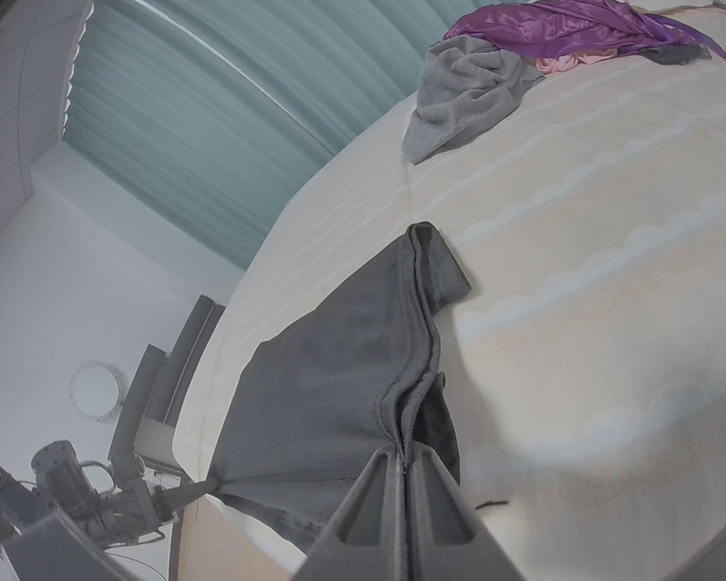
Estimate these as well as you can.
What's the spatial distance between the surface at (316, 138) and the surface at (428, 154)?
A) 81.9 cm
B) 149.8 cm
B
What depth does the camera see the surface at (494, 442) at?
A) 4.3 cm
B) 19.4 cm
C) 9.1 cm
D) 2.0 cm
C
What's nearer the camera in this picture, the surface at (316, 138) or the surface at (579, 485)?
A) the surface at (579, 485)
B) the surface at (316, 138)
A
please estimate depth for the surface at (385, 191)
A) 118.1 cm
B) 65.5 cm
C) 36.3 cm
C
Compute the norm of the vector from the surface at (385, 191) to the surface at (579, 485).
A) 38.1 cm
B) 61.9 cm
A
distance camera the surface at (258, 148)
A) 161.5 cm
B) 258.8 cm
A
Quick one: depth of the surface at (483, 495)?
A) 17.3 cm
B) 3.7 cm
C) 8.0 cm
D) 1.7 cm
C
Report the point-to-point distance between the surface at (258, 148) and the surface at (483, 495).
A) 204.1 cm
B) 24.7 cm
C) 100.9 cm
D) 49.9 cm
A
